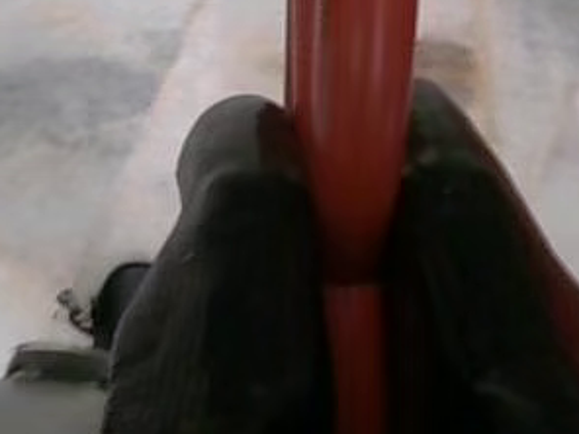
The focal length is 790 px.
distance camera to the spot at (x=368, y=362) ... 71 millimeters.
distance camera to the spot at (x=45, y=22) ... 613 millimeters.
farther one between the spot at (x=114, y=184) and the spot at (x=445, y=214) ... The spot at (x=114, y=184).
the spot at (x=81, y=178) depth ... 620 millimeters.
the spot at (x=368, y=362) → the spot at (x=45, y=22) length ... 603 millimeters.
